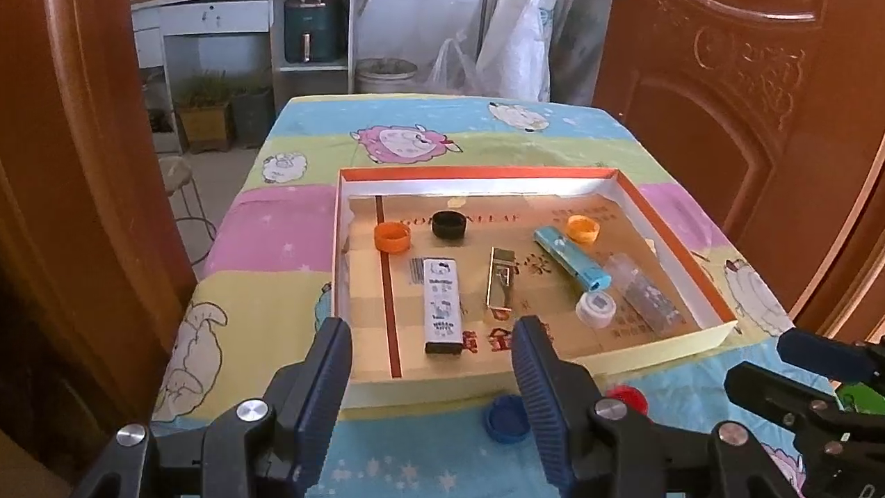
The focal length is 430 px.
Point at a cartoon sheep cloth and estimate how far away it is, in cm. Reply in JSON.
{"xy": [417, 143], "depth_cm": 52.6}
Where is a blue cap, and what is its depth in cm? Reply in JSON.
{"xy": [506, 423], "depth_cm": 23.0}
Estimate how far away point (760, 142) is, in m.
0.58
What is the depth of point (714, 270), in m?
0.37
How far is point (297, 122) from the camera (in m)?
0.56
